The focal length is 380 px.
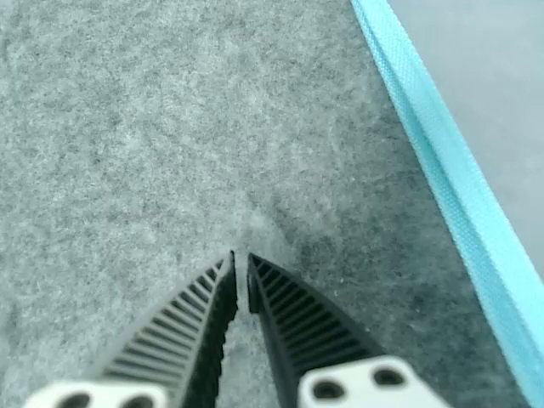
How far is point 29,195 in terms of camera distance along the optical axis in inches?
7.10

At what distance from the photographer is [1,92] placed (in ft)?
0.663

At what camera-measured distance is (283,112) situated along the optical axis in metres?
0.170

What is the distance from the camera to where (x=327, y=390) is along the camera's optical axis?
75 millimetres

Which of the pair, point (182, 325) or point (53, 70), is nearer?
point (182, 325)

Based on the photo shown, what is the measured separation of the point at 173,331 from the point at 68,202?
11.0 centimetres

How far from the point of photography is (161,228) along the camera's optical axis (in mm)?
166

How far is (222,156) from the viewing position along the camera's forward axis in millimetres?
169

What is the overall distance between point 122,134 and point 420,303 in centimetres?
14.8

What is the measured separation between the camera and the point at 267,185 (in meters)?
0.164

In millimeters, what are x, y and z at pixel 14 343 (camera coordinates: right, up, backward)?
(-107, -57, -159)

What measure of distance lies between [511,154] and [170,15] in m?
0.171

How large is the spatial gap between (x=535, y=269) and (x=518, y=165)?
1.46 inches

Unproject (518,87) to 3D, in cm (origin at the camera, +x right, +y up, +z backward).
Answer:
(9.4, 4.5, -14.7)

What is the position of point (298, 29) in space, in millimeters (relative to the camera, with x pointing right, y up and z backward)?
(13, 83, -180)

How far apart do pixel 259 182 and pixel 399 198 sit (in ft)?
0.189

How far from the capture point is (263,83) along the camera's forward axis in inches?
6.89

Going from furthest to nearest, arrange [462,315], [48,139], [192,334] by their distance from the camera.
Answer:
[48,139]
[462,315]
[192,334]

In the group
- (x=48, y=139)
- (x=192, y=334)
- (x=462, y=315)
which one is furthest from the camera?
(x=48, y=139)

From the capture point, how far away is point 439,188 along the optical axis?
14.2cm
